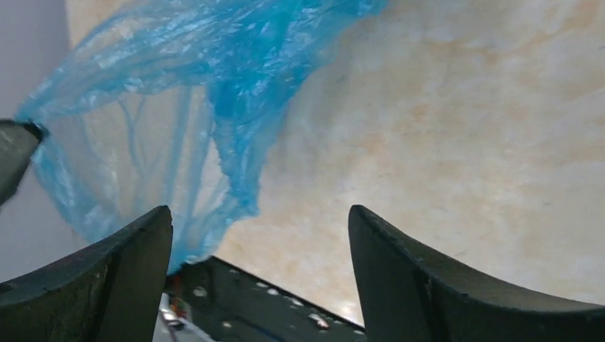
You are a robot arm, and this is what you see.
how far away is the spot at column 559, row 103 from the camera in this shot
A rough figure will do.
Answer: Approx. 10 inches
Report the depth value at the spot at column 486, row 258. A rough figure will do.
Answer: Approx. 12 inches
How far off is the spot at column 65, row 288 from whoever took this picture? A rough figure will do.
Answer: Approx. 3 inches
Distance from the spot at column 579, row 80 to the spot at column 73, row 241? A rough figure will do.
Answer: Approx. 32 inches
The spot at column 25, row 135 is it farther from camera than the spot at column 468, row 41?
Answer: No
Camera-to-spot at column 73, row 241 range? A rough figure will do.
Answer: Approx. 30 inches
